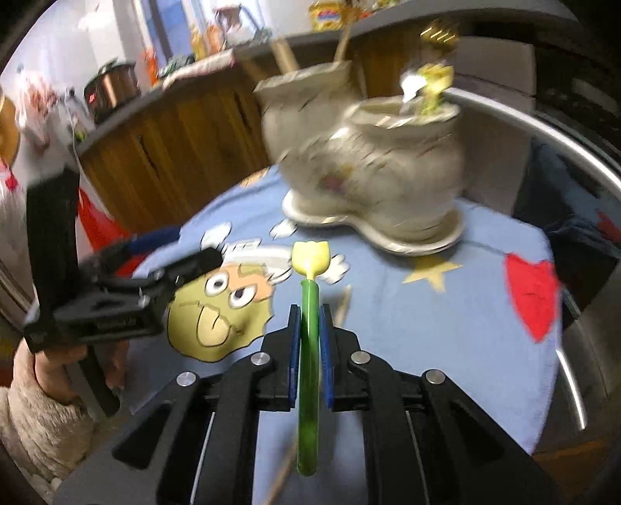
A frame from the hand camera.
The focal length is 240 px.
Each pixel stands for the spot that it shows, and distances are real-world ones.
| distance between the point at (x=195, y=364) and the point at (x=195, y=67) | 821 millimetres |
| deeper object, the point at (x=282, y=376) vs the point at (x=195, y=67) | the point at (x=195, y=67) |
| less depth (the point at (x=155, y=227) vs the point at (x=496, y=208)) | the point at (x=496, y=208) |
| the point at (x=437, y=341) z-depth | 137 millimetres |
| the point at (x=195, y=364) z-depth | 164 millimetres |
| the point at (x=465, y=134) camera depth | 317 millimetres |
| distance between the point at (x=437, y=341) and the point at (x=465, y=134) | 380 millimetres |
